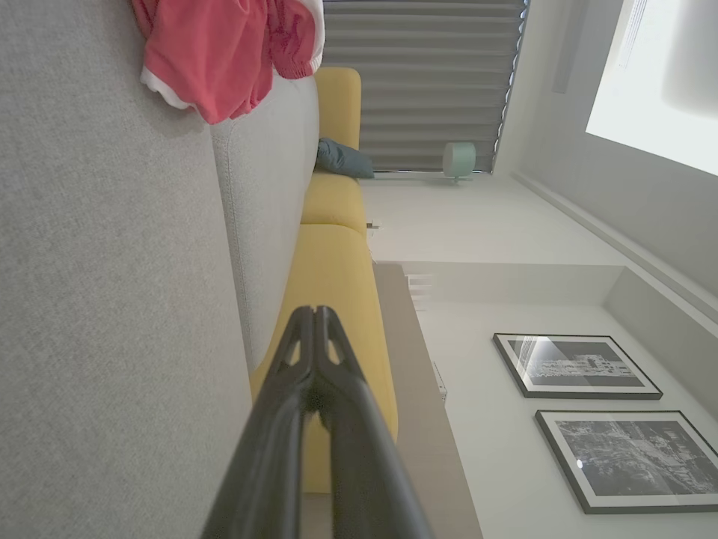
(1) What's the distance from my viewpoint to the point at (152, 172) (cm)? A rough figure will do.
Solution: Close to 23 cm.
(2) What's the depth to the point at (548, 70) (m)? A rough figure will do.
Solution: Approximately 3.51 m.
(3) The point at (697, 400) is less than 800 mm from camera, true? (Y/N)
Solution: N
